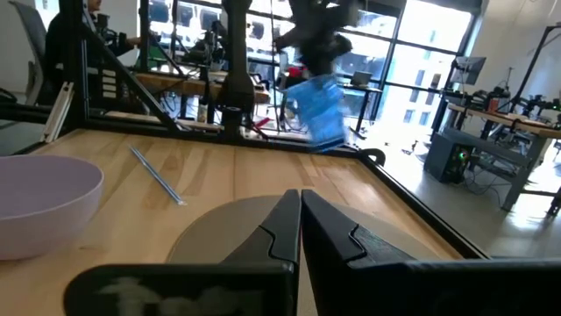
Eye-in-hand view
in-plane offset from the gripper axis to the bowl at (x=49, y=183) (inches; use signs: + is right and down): (-11.9, 4.1)
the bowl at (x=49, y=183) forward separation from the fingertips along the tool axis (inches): 8.8
